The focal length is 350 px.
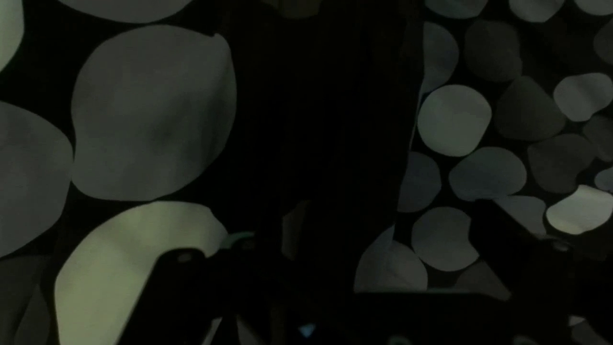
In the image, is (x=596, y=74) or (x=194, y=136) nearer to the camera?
(x=194, y=136)

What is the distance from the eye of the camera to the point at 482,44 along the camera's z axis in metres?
0.26

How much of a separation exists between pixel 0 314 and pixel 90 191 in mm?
98

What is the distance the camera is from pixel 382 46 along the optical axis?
221 millimetres

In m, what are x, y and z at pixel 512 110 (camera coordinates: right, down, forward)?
(0.157, -0.048, 0.271)

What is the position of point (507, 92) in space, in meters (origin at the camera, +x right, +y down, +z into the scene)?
(0.152, -0.062, 0.268)

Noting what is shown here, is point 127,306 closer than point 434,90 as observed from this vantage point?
Yes

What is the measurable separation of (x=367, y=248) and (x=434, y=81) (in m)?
0.13

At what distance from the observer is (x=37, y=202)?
0.733 feet

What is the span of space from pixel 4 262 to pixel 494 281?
35.5cm

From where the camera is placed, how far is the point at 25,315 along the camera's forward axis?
21.8 cm

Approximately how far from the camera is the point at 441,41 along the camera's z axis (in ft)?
0.84

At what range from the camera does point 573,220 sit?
293 millimetres

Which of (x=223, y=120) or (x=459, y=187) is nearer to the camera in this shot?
(x=223, y=120)

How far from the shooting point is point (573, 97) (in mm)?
276

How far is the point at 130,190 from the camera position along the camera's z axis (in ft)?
0.71

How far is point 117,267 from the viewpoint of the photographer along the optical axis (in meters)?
0.21

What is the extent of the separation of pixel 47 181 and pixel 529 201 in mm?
353

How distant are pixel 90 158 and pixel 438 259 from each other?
262 mm

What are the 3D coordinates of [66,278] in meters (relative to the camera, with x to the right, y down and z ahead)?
(-0.146, 0.063, 0.213)
